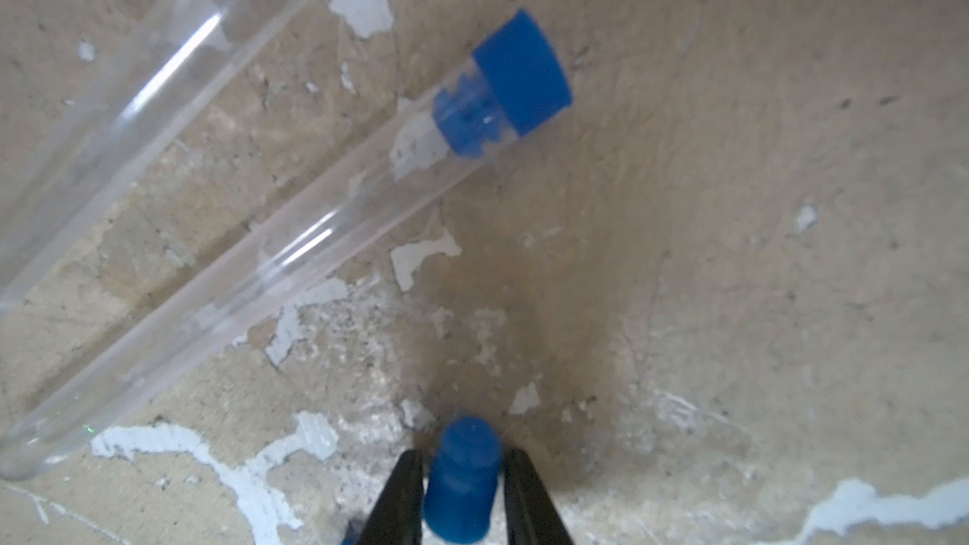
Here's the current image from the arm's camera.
Grasp planning: width of the blue stopper seen at <461, 484>? (Unit: inches)
0.6 inches.
What distance separates the blue stopper seen at <461, 484> from the camera?
a) 3.4 inches b) 2.0 inches
a) 3.4 inches
